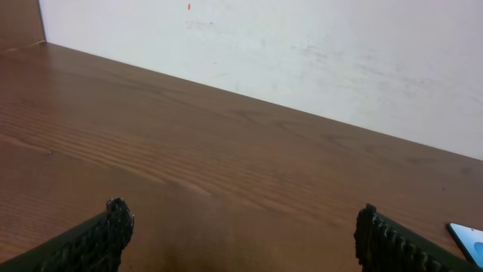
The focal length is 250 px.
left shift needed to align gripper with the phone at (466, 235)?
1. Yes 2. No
2
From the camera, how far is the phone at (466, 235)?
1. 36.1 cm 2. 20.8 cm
1
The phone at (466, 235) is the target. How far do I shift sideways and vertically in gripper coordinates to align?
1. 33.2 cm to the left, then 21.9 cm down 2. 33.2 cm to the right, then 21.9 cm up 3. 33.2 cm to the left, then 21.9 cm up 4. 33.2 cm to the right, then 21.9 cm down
4
